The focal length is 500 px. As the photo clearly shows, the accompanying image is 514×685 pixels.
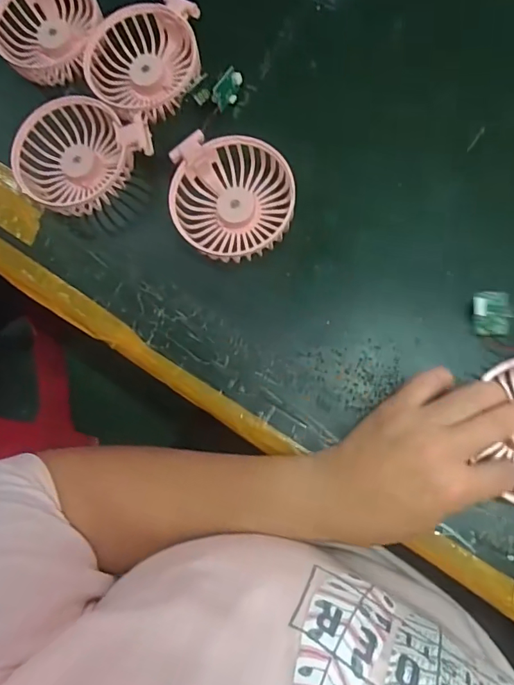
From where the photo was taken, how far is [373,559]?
39.4 centimetres

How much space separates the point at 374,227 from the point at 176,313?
16.1 centimetres

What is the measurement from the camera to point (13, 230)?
0.41 meters

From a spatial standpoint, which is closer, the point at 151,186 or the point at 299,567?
the point at 299,567

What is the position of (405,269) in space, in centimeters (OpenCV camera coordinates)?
(10.7, -5.3, 36.1)

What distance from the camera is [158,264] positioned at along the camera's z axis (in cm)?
38.9

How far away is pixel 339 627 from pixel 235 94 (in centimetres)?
37.2

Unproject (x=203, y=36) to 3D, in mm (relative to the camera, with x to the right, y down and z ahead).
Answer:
(-43, -246, 401)

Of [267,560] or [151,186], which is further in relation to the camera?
[151,186]

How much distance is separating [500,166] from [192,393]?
0.31 metres

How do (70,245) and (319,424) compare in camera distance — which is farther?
(70,245)

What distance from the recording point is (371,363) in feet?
1.17

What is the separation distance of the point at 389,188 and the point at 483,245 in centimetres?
10.5

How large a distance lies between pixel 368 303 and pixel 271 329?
2.87 inches

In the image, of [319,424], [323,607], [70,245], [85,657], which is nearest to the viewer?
[85,657]

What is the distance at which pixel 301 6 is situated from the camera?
1.339ft

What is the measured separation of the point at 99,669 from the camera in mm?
196

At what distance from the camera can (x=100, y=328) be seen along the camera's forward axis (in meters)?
0.39

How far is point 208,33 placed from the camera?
402mm

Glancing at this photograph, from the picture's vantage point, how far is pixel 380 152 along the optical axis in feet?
1.26

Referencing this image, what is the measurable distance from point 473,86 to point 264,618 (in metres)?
0.41

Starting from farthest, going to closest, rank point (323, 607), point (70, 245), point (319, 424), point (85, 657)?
point (70, 245)
point (319, 424)
point (323, 607)
point (85, 657)

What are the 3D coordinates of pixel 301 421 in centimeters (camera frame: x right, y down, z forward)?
(3.1, 5.6, 35.6)
